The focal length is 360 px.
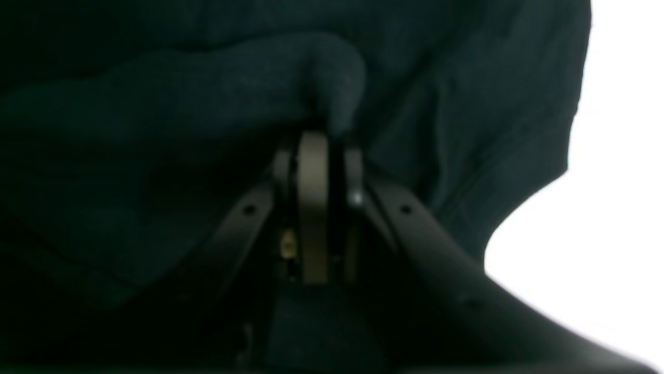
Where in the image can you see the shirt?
(172,38)

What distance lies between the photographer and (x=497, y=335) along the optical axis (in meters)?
0.051

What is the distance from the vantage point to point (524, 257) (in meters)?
0.173

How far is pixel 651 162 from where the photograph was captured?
0.164 meters

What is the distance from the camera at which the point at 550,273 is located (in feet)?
0.569

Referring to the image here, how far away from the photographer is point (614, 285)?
0.171 m

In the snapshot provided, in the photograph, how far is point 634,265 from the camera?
16.9cm

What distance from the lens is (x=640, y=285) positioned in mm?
170

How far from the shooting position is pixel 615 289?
6.75 inches
